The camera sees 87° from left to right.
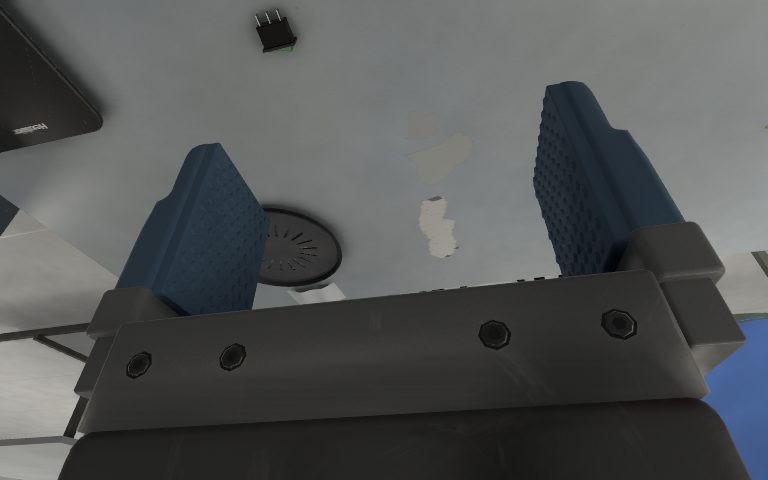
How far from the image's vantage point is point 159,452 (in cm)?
6.0

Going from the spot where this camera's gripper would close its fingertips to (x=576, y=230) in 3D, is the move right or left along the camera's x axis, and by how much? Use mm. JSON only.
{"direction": "right", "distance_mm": 45}

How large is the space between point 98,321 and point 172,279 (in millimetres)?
16

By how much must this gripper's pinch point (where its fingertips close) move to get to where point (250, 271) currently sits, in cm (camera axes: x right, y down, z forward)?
(-4.3, 3.4, 0.1)

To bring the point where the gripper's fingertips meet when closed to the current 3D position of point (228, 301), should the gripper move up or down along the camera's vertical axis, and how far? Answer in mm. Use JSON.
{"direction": "down", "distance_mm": 41}

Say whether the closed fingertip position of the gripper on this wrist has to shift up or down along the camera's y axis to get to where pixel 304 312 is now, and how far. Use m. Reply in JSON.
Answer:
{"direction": "down", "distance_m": 0.037}

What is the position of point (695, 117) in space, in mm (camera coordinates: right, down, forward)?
(349, -137, 455)

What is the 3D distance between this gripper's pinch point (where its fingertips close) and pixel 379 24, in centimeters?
29.9

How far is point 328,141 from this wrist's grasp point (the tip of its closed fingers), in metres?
0.368

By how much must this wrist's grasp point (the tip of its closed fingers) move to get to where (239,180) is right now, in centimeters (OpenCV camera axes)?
(-4.6, 0.5, 0.0)

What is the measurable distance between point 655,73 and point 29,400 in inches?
208.36

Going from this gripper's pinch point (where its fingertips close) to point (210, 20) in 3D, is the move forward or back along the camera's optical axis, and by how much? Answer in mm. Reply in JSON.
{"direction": "forward", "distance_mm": 240}

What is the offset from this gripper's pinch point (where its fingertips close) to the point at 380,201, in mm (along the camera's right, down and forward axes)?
(-5, -29, 434)

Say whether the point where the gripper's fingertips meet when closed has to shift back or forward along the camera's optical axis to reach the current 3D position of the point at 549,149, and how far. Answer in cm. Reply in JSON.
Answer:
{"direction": "back", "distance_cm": 2.0}

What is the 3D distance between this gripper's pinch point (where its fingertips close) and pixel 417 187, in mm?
417

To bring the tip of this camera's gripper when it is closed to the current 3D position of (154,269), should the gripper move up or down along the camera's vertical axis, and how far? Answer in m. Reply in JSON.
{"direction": "down", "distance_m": 0.031}

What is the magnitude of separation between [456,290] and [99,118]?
50.1 cm

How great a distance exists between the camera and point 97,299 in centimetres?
230.8

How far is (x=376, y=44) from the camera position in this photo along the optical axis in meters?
0.388

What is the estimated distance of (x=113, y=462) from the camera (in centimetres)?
6.1
